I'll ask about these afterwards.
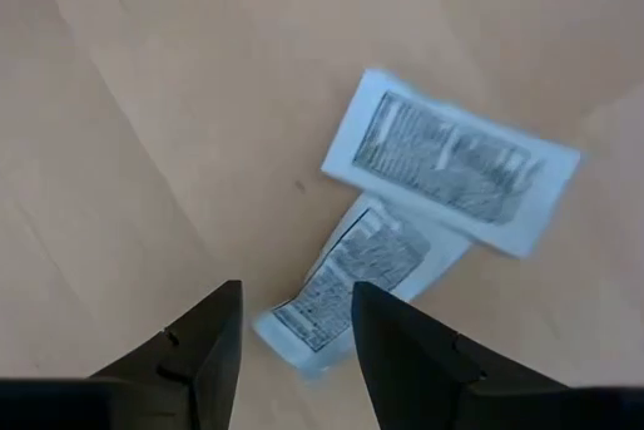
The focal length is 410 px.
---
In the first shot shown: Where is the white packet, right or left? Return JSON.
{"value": "right"}

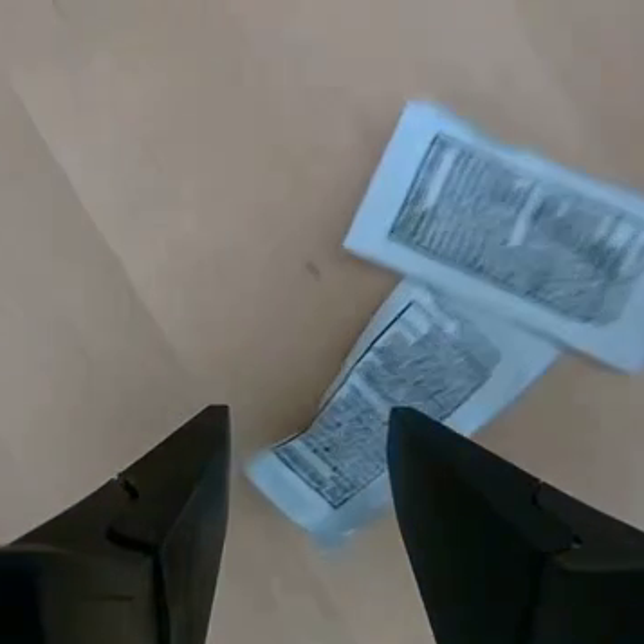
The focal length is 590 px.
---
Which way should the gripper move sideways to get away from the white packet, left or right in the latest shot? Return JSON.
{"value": "left"}

